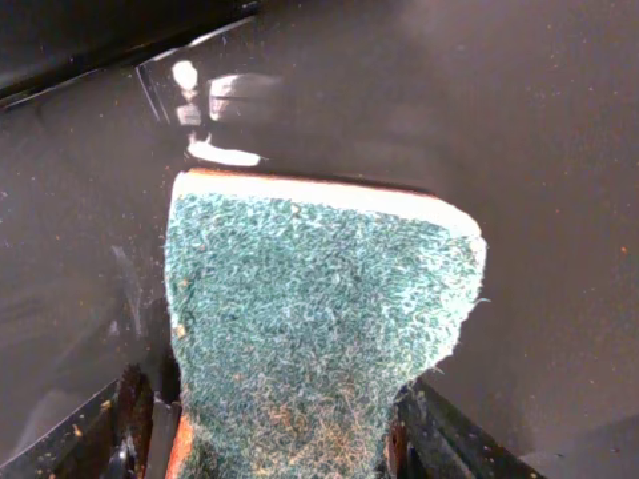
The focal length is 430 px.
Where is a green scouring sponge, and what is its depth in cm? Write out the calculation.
Location: (324, 272)
Edge pixels: (172, 323), (460, 326)
Span in the image = √((460 − 172)² + (326 − 323)²) = 288 px
Physical span ≈ 5.2 cm
Distance from the camera = focal length × physical span ÷ span in the image = 430 × 5.2 ÷ 288 = 7.8 cm
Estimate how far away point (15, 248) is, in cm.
10.0
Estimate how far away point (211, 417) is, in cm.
8.3
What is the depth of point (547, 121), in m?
0.11
